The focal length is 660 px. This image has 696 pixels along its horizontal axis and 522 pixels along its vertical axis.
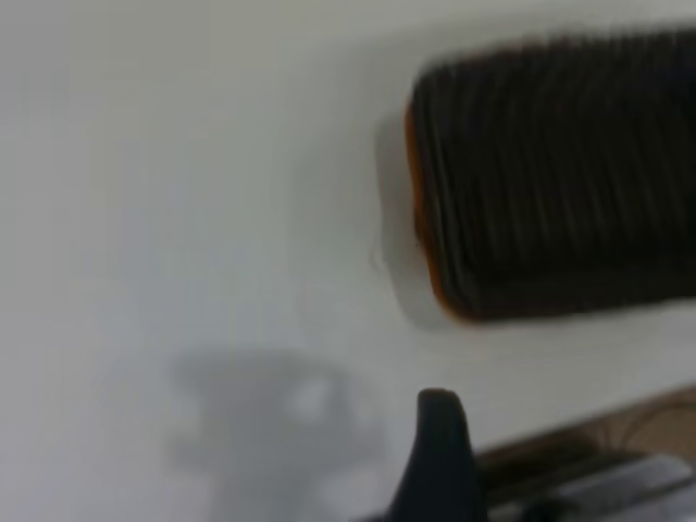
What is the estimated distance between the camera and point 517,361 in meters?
0.583

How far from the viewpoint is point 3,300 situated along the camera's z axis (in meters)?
0.546

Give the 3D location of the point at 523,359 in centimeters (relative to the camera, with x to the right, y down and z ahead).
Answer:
(14.7, 7.9, 58.3)

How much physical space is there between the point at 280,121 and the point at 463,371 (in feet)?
0.892

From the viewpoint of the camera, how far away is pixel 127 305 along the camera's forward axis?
21.88 inches

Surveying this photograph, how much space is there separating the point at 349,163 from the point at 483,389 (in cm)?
23.0

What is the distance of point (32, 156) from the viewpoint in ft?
1.848

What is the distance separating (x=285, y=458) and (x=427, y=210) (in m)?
0.237

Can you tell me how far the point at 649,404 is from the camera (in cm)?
59.1

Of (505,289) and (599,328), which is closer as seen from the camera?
(505,289)

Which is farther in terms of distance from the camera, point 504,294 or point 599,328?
point 599,328

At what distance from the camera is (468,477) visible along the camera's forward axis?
94mm

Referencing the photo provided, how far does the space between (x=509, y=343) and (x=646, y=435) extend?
14.4cm

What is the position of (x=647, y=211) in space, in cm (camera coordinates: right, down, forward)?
(21.7, -4.3, 49.8)

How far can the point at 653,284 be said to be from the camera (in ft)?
1.623

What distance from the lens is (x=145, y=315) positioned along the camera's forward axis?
55.6 centimetres

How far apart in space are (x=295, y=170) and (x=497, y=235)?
0.194 metres

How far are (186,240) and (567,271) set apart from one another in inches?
12.19

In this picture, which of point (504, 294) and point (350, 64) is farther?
point (350, 64)

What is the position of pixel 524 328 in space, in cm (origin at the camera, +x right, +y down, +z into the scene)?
(14.9, 5.3, 58.8)

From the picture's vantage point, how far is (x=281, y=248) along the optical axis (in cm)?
57.5
